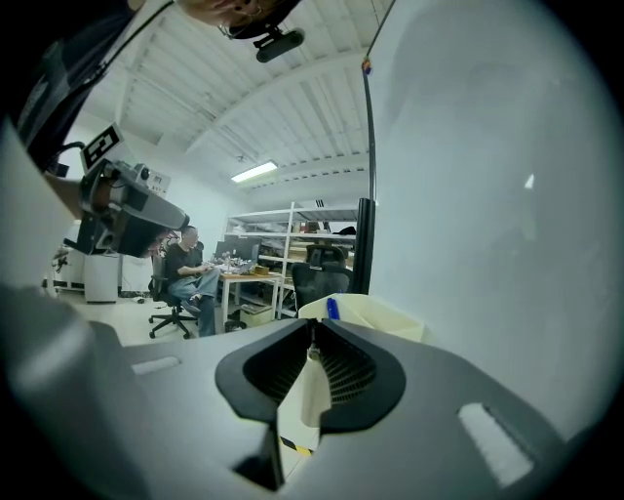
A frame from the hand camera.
How far back from the lens is the seated person at pixel [186, 278]?
1.25 metres
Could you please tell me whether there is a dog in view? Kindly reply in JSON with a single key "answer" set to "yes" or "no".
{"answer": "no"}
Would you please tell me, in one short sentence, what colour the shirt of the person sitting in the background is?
The seated person's shirt is black.
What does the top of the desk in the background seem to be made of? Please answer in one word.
Wood
